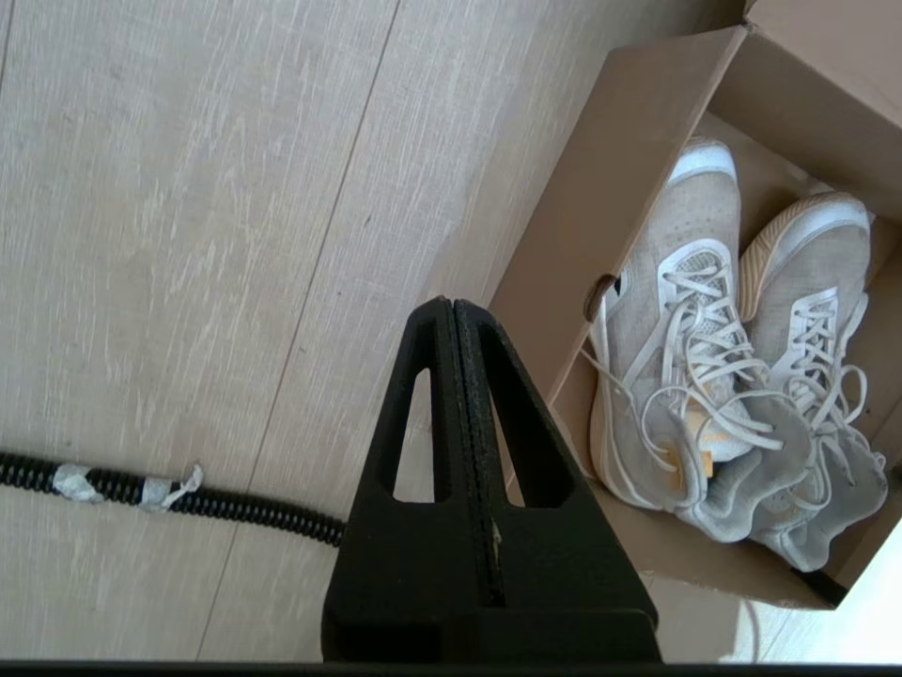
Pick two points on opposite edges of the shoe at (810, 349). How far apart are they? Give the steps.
Physical span ~ 26.5 cm
Endpoints: (802, 200), (822, 565)
Span in the image = sqrt((822 - 802)**2 + (565 - 200)**2) = 366 px
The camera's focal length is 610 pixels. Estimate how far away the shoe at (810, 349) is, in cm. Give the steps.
Depth = focal length * physical span / span in the image = 610 * 26.5 / 366 = 44.2 cm
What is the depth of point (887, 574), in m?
0.691
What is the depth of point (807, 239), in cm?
42.1
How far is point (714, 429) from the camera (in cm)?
41.7
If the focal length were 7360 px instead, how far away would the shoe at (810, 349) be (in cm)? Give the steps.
Depth = focal length * physical span / span in the image = 7360 * 26.5 / 366 = 532.9 cm
